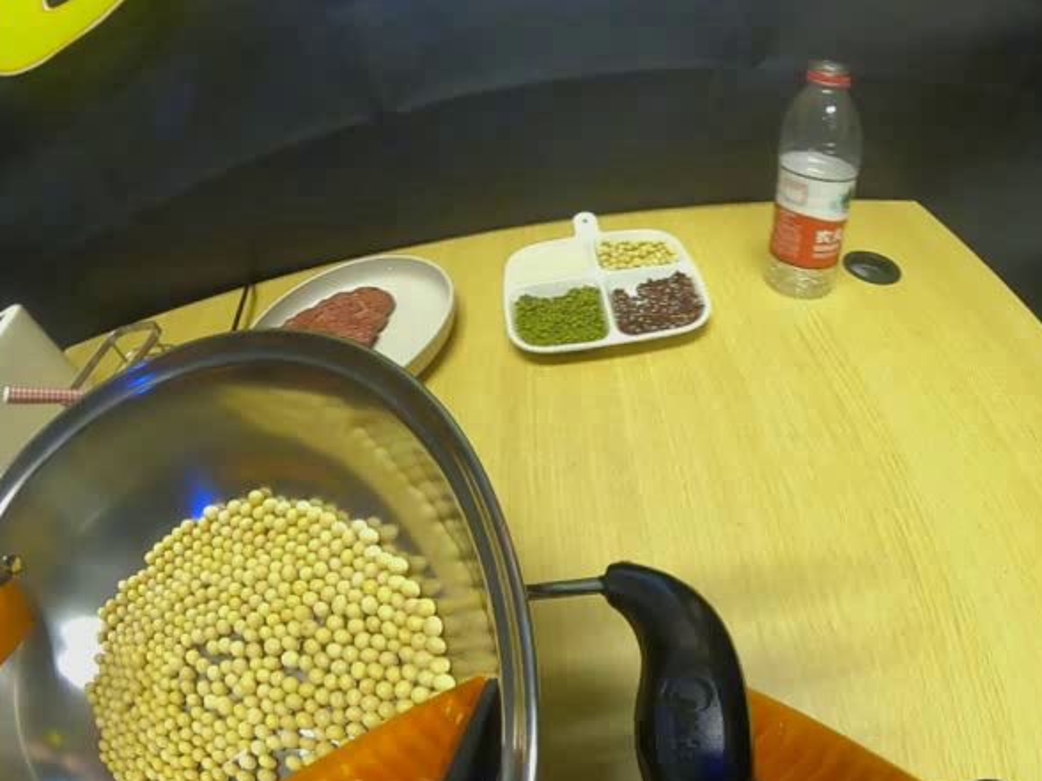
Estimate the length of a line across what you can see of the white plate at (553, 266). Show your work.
True span ≈ 15.9 cm
Opposite edges: (503, 295), (696, 263)
Span in the image = √((696 − 503)² + (295 − 263)²) = 196 px
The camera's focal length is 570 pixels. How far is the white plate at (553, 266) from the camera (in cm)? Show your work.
Depth = focal length × true span / span in the image = 570 × 15.9 / 196 = 46.2 cm
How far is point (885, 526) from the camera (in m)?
0.286
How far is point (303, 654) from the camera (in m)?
0.166
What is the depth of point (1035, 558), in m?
0.255
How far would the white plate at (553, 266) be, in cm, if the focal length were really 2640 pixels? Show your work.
Depth = focal length × true span / span in the image = 2640 × 15.9 / 196 = 214.2 cm
